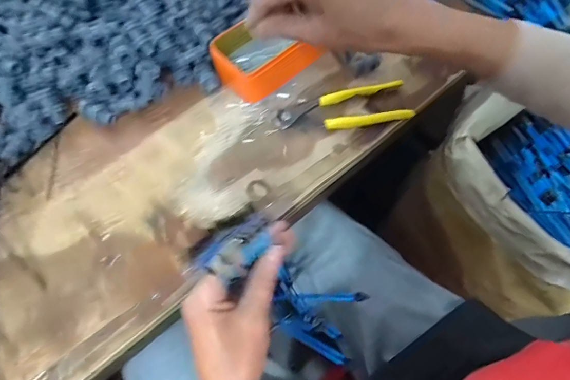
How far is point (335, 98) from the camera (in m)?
0.43
